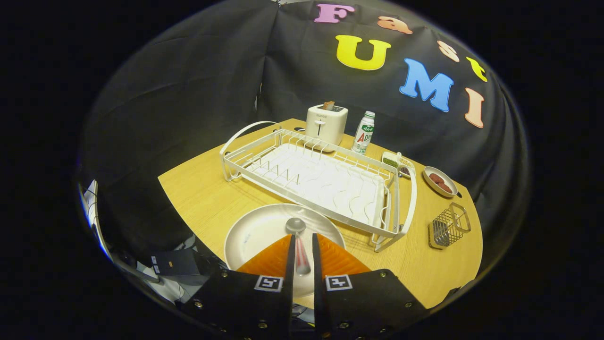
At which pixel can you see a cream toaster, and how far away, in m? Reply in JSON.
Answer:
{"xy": [326, 123], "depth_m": 0.472}

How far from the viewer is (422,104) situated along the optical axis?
1.911 feet

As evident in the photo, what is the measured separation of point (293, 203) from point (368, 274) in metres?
0.268

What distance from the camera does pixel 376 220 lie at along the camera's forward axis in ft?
0.971

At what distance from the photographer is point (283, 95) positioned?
847mm

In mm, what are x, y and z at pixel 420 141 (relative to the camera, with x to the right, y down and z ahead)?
(666, -229, 697)

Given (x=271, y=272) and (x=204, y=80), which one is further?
(x=204, y=80)

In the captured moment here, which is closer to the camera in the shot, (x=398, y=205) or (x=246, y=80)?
(x=398, y=205)

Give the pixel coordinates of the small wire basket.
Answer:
[448, 227]

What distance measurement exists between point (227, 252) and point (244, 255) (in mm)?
35

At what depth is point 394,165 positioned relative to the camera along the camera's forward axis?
20.96 inches

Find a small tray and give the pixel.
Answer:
(398, 163)

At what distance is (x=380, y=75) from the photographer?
0.605m

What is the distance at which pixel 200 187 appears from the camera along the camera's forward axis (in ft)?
1.085

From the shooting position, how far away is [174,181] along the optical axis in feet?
1.084

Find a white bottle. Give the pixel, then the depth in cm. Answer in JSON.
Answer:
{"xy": [364, 133], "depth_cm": 49.4}

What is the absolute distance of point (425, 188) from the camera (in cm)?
43.9

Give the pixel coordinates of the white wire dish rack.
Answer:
(325, 182)

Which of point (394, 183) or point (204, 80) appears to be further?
point (204, 80)

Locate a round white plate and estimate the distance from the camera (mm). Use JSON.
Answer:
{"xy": [257, 236], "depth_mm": 241}

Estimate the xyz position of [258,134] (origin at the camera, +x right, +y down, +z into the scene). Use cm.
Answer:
(-21.3, -21.5, 64.5)

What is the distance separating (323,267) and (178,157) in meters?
0.922

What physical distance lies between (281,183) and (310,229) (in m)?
0.162
